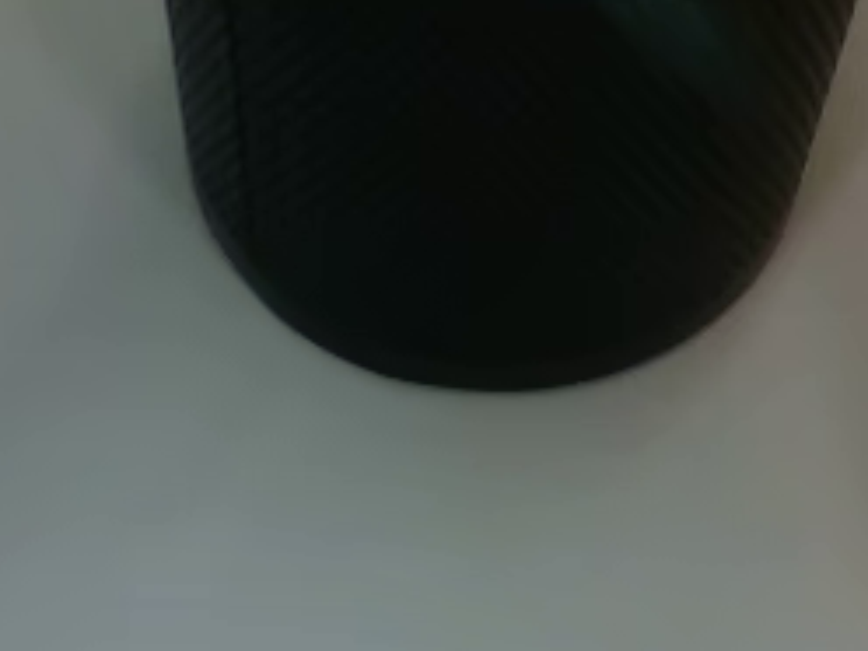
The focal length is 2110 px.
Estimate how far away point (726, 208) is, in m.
0.241
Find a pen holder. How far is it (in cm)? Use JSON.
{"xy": [509, 40], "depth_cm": 20.2}
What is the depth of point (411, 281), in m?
0.242
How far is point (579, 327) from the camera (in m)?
0.249
